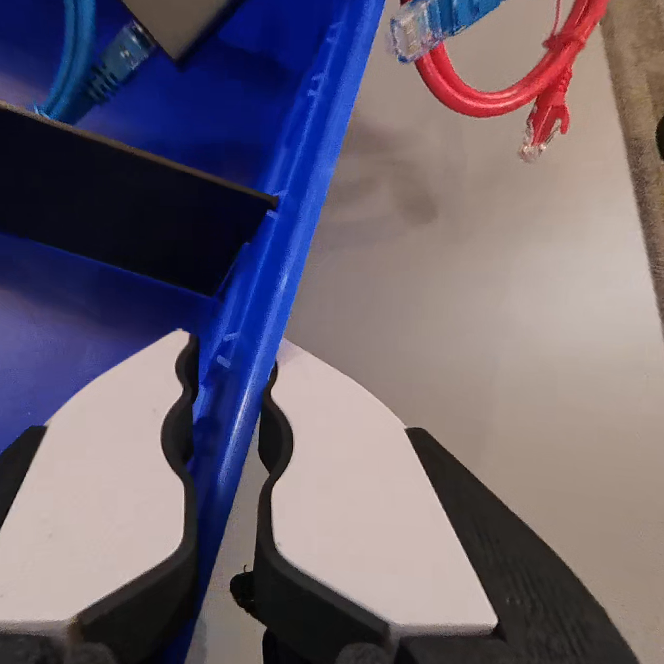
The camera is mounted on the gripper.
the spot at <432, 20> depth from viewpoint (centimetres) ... 14.9
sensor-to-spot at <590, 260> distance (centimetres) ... 30.5
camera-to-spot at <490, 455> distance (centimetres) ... 24.5
